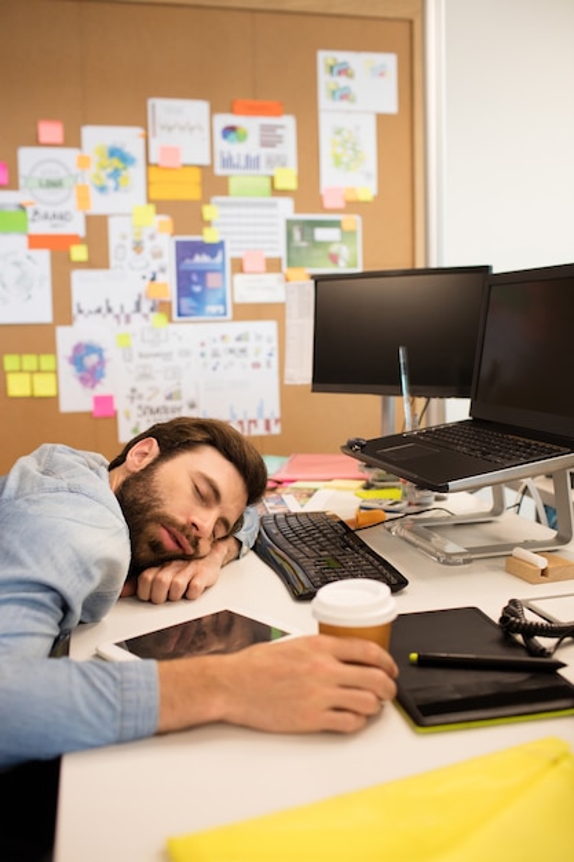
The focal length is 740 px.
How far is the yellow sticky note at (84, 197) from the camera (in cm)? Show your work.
Edges: (82, 183), (84, 212)
True size ≈ 11.0 cm
Size in pixels = sqrt((84 - 82)^2 + (212 - 183)^2) = 29 px
Distance = focal length * true size / size in pixels = 740 * 11.0 / 29 = 280.7 cm
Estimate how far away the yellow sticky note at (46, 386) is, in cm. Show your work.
Edges: (44, 372), (44, 397)
True size ≈ 9.7 cm
Size in pixels = 397 - 372 = 25 px
Distance = focal length * true size / size in pixels = 740 * 9.7 / 25 = 287.1 cm
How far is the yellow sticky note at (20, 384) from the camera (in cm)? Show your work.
Edges: (6, 384), (32, 384)
True size ≈ 9.8 cm
Size in pixels = 32 - 6 = 26 px
Distance = focal length * true size / size in pixels = 740 * 9.8 / 26 = 278.9 cm
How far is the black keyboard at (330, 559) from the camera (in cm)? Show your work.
Edges: (260, 519), (408, 583)
True size ≈ 28.5 cm
Size in pixels = sqrt((408 - 260)^2 + (583 - 519)^2) = 161 px
Distance = focal length * true size / size in pixels = 740 * 28.5 / 161 = 131.0 cm
